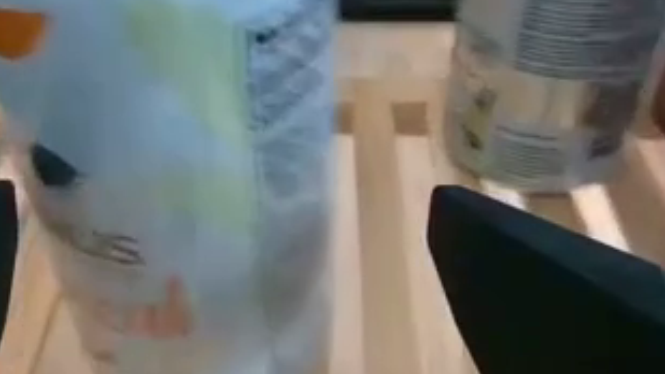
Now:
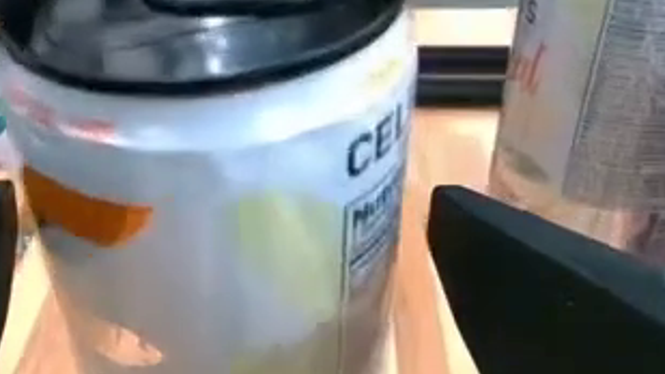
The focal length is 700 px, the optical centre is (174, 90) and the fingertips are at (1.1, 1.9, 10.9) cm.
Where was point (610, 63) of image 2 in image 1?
out of view
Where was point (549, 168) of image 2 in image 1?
[502, 41]
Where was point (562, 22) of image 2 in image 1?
out of view
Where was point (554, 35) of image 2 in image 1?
out of view
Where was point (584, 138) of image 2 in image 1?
[533, 8]
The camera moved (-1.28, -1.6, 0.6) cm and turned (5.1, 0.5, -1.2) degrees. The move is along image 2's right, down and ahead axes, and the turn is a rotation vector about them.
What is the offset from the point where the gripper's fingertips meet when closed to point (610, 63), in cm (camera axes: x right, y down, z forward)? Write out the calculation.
In image 1: out of view, so can't triangulate
Depth by eye ~ 17.2 cm
Right of the camera = (x - centre x) * depth / focal length = (610 - 174) * 17.2 / 700 = 10.7 cm
Down from the camera = (y - centre y) * depth / focal length = (63 - 90) * 17.2 / 700 = -0.7 cm
Offset = (right, down, depth) - fingertips = (10.7, -0.7, 17.2) - (1.1, 1.9, 10.9) = (9.6, -2.6, 6.3) cm
Is that point where the fingertips would close? no
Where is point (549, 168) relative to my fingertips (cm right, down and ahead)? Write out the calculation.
In image 1: (502, 41)
Lens distortion: small
With the camera's turn undone = (502, 41) rotated by (-5.1, -0.5, 1.2) degrees = (494, 110)
Parallax in y = 110 - 168 = -58 px
Pixels from centre = 110 - 90 = 20 px
Depth = (focal length * move down - pixels from centre * move ahead) / parallax = (700 * (-1.6) - 20 * 0.6) / (-58) = (-1120 - 12) / (-58) = -1132 / (-58) = 19.5 cm
Right of the camera = (x - centre x) * depth / focal length = (549 - 174) * 19.5 / 700 = 10.4 cm
Down from the camera = (y - centre y) * depth / focal length = (168 - 90) * 19.5 / 700 = 2.2 cm
Offset = (right, down, depth) - fingertips = (10.4, 2.2, 19.5) - (1.1, 1.9, 10.9) = (9.3, 0.3, 8.6) cm
Is that point where the fingertips would close? no
